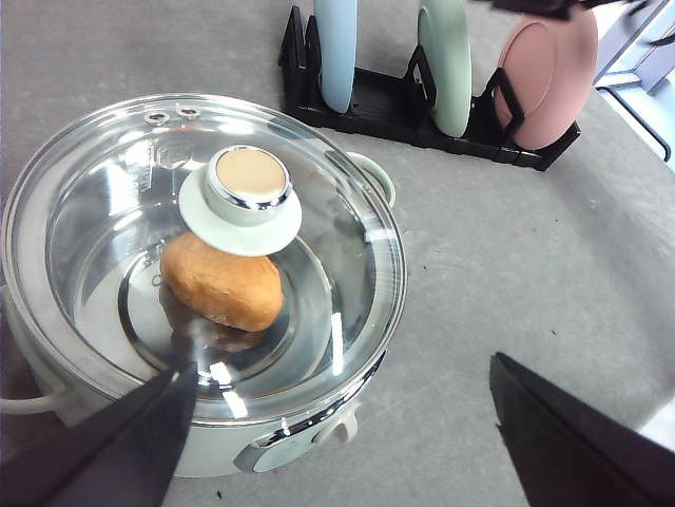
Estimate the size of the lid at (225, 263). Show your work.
Real span: about 23.9 cm
Edges: (10, 199), (399, 315)
Span in the image = sqrt((399 - 10)^2 + (315 - 199)^2) = 406 px
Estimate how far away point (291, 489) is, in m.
0.37
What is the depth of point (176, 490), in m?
0.34
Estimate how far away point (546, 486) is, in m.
0.10
